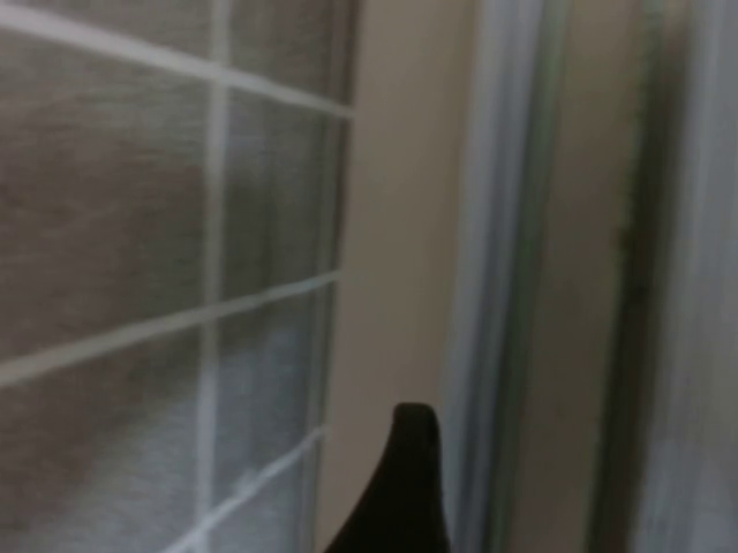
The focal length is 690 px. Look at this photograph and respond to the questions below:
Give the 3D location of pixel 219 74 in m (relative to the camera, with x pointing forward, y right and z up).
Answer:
(0.139, -0.029, 0.042)

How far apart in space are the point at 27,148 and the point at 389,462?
6.7cm

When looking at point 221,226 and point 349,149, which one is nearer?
point 221,226

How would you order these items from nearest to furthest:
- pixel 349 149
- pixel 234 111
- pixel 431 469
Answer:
pixel 431 469 < pixel 234 111 < pixel 349 149

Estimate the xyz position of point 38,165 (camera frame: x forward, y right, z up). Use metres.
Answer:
(0.101, -0.047, 0.017)

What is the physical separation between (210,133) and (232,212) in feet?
0.06

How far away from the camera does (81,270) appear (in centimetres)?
11.0

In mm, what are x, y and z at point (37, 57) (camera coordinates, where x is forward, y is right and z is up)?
(100, -46, 33)

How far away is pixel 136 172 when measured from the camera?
12.0 cm

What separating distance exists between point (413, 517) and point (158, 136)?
8.1 centimetres

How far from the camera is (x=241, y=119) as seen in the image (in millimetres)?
147

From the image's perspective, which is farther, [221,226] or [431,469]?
[221,226]

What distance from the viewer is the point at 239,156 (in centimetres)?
14.8

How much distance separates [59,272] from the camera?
10.6 cm

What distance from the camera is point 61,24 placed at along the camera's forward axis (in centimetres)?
10.3

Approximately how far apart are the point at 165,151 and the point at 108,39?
2.1 centimetres

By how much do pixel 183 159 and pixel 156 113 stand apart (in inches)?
0.42

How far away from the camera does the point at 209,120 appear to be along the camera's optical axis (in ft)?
0.45

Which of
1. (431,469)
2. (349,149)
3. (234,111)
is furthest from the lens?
(349,149)

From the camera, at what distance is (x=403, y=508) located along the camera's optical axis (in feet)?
0.26

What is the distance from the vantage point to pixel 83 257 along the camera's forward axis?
0.11 meters
